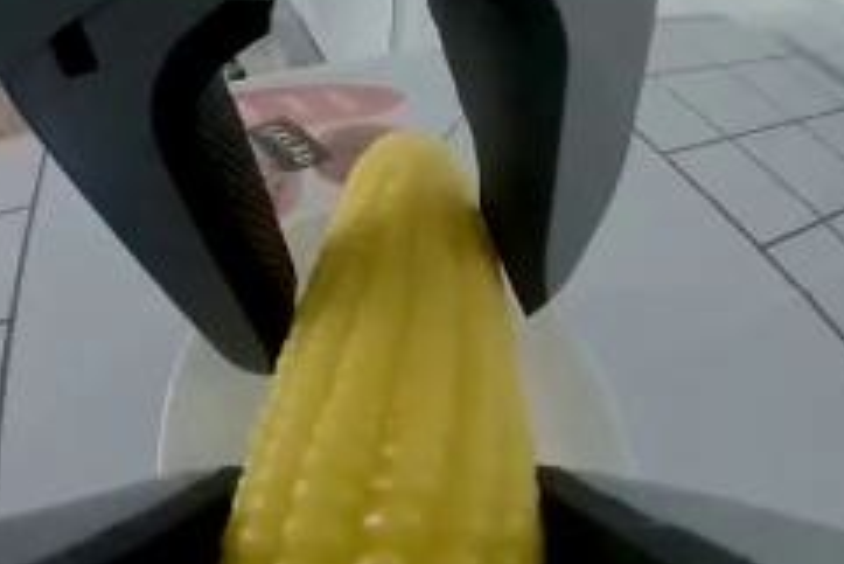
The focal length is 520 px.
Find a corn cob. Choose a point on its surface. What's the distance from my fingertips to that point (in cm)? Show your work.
Where the fingertips would meet: at (360, 463), depth ≈ 10.7 cm
Corn cob: at (379, 548), depth ≈ 4.9 cm
Ahead = object depth − fingertip depth = 4.9 − 10.7 = -5.8 cm
Right of the fingertips ≈ 0.6 cm
Down from the fingertips ≈ -1.9 cm
Straight-line distance = √(ahead² + right² + down²) = √((-5.8)² + 0.6² + (-1.9)²) = 6.1 cm
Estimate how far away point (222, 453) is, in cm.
13.0
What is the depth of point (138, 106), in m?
0.10
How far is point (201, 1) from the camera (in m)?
0.09
